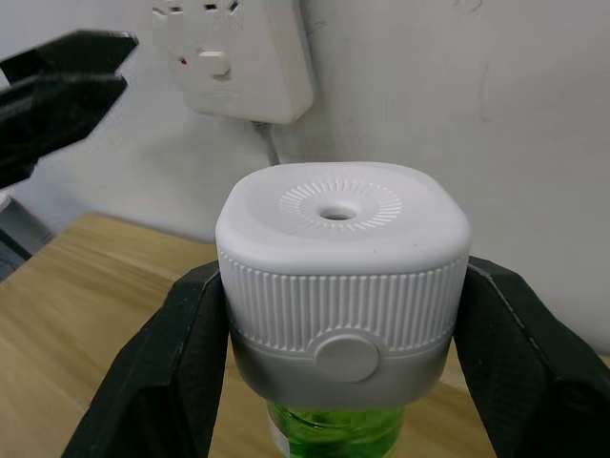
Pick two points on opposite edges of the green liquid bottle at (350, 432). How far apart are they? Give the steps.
Physical size ~ 3.4 cm
Edge pixels: (271, 429), (398, 434)
Size in pixels = sqrt((398 - 271)**2 + (434 - 429)**2) = 127 px
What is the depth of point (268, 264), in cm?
6.8
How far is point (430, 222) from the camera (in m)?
0.076
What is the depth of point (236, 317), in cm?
8.0
